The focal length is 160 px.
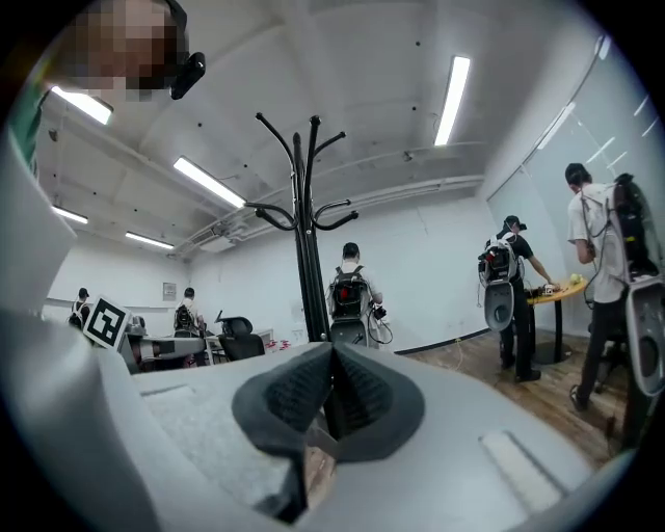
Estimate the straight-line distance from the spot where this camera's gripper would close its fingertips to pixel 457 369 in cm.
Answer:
240.3

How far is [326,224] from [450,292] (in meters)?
2.720

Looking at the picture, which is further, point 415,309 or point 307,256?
point 415,309

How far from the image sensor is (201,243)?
10.167ft

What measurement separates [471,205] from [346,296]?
3.289m

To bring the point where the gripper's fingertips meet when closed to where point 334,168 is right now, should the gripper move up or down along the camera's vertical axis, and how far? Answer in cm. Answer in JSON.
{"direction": "up", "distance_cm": 145.0}

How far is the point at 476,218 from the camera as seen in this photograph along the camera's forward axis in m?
2.425

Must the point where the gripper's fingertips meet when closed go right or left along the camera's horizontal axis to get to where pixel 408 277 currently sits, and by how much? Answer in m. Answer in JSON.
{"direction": "right", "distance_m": 1.325}

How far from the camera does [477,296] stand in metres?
2.213

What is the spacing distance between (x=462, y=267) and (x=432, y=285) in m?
0.681

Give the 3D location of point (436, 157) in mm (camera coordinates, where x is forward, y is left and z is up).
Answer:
(2266, -1888, 1956)

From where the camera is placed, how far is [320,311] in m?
0.347

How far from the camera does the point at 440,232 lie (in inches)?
103.02

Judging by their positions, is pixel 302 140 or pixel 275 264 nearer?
pixel 302 140

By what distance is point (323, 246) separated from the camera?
10.346 ft

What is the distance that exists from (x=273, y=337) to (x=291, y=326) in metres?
0.555

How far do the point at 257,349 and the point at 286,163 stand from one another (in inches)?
119.41

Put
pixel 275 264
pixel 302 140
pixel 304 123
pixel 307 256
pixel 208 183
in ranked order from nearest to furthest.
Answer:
pixel 307 256
pixel 208 183
pixel 304 123
pixel 302 140
pixel 275 264

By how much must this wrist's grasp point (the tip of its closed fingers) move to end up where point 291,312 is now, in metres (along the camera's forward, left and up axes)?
(2.795, 0.831, -0.900)

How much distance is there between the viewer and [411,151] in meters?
1.831

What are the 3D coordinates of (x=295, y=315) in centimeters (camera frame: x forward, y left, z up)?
(285.3, 74.4, -99.6)

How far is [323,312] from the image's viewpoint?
0.353 meters

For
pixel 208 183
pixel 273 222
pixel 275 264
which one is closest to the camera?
pixel 273 222

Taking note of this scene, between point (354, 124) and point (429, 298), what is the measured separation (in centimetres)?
326.8

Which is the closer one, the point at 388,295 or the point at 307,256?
the point at 307,256

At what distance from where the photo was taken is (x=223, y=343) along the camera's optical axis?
1127mm

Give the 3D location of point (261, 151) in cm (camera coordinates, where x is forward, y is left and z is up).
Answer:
(221.4, 126.2, 192.7)
